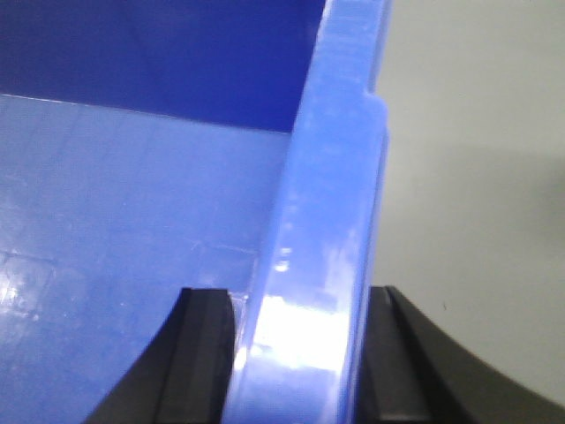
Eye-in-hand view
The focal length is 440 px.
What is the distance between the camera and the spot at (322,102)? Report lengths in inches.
4.5

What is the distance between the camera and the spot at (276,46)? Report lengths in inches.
9.0

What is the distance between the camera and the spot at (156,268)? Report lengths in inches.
10.6

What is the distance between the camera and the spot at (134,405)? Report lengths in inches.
2.8

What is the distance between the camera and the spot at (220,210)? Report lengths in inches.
11.1

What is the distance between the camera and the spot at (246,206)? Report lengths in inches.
11.1

